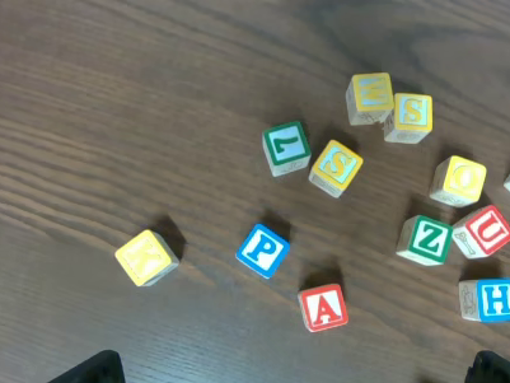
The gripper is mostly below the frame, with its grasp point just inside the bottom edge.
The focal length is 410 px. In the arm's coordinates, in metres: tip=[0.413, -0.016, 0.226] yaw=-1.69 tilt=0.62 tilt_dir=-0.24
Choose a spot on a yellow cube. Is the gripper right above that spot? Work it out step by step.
Yellow cube: pixel (336, 167)
Where the gripper would land: (264, 319)
Error right in the picture ≈ 0.051 m
Error up in the picture ≈ 0.115 m
Picture right, in the arm's axes = (cos(yaw), sin(yaw)) = (cos(-1.69), sin(-1.69)) = (-0.119, -0.993)
Picture up, in the arm's axes = (-sin(yaw), cos(yaw)) = (0.993, -0.119)
Move = error right · picture right + error up · picture up = 0.051 · (-0.119, -0.993) + 0.115 · (0.993, -0.119) = (0.108, -0.064) m
Target = tip + move = (0.413, -0.016) + (0.108, -0.064) = (0.521, -0.080) m
Distance to move = √(0.108² + (-0.064)²) = 0.126 m
Lined up (within 0.02 m)? 0.126 ≥ 0.02, so no
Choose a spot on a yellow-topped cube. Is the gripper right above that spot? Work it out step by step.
Yellow-topped cube: pixel (370, 97)
Where the gripper would land: (264, 319)
Error right in the picture ≈ 0.078 m
Error up in the picture ≈ 0.173 m
Picture right, in the arm's axes = (cos(yaw), sin(yaw)) = (cos(-1.69), sin(-1.69)) = (-0.119, -0.993)
Picture up, in the arm's axes = (-sin(yaw), cos(yaw)) = (0.993, -0.119)
Move = error right · picture right + error up · picture up = 0.078 · (-0.119, -0.993) + 0.173 · (0.993, -0.119) = (0.163, -0.098) m
Target = tip + move = (0.413, -0.016) + (0.163, -0.098) = (0.576, -0.114) m
Distance to move = √(0.163² + (-0.098)²) = 0.190 m
Lined up (within 0.02 m)? 0.190 ≥ 0.02, so no
